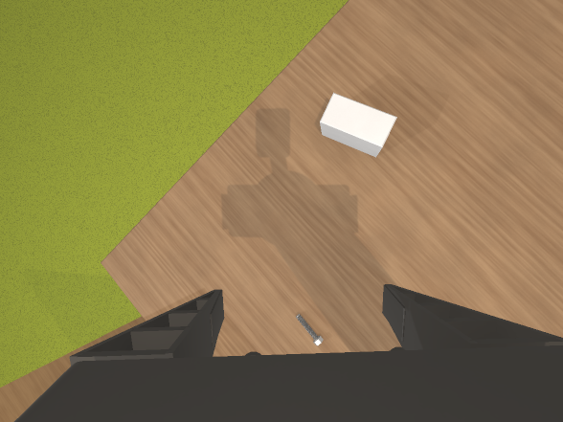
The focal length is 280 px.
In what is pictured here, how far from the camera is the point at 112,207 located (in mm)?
1271

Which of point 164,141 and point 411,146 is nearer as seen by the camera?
point 411,146

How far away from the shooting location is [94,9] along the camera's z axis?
4.317 feet

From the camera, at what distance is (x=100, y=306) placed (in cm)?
127.2

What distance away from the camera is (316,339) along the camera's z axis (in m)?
0.29

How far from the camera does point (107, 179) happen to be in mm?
1280

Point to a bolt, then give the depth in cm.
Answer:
(316, 338), 29.4 cm

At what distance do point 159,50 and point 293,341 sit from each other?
4.554ft

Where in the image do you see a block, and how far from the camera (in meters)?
(356, 124), 0.256 meters

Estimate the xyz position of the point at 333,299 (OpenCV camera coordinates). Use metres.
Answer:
(0.057, 0.097, 0.299)

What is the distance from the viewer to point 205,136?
3.899ft

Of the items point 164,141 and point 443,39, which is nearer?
point 443,39

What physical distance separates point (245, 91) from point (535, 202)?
3.583 feet

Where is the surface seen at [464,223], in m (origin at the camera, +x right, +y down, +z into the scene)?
(0.184, 0.013, 0.275)

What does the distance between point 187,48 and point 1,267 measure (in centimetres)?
142.7

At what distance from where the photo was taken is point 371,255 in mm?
292

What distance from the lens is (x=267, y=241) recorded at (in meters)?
0.32

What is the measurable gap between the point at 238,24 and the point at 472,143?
1202 millimetres
